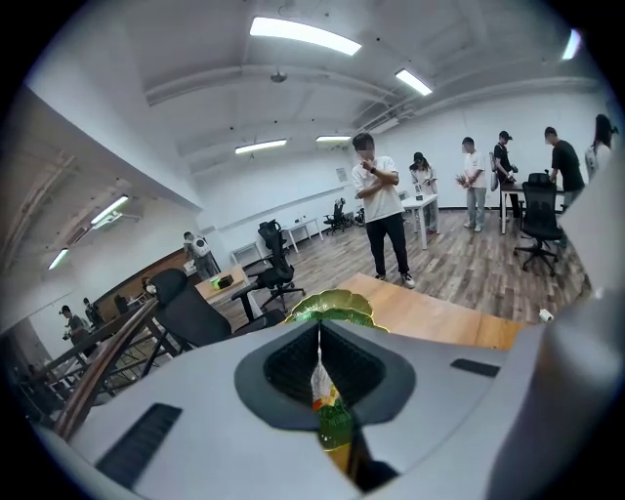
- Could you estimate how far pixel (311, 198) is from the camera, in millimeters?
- 5066 millimeters
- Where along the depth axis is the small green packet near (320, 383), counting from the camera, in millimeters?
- 287 millimeters
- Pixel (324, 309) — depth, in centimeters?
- 37.6 centimeters
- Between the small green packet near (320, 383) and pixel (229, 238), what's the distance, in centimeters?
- 455.2 centimeters
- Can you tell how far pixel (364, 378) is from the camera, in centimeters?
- 6.6 centimeters
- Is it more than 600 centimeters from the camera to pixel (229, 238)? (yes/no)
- no
